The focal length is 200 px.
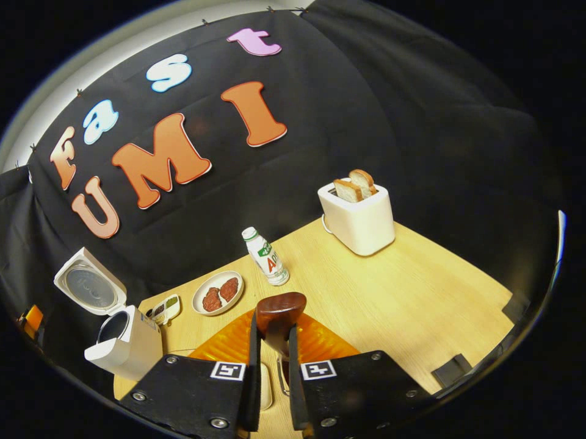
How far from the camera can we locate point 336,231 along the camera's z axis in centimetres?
55.3

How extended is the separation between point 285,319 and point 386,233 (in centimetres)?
39.8

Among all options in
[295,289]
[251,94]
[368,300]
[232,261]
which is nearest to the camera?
[368,300]

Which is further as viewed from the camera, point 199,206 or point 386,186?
point 386,186

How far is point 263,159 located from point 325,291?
1.775ft

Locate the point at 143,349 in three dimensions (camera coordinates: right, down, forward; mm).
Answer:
(-363, 376, 272)

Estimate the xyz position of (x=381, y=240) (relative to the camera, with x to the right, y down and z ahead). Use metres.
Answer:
(0.215, 0.056, 0.434)

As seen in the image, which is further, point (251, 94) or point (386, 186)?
point (386, 186)

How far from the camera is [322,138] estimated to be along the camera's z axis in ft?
2.276

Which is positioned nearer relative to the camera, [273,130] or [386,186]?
[273,130]

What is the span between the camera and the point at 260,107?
0.600 metres

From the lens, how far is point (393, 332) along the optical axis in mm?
250

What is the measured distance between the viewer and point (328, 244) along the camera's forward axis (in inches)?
22.94

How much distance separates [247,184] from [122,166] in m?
0.537

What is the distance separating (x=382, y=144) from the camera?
740 millimetres

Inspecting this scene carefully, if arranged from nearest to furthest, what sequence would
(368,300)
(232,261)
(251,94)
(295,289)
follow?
(368,300) < (295,289) < (251,94) < (232,261)

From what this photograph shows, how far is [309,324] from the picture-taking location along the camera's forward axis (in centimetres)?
11.2

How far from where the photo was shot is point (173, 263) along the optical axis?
2.435 ft

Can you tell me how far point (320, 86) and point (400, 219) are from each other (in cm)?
78.8

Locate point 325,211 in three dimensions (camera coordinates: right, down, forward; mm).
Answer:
(98, -28, 576)

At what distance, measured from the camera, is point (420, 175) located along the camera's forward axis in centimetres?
68.3

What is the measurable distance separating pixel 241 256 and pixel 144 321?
0.506m

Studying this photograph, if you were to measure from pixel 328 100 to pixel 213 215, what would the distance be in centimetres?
69.2
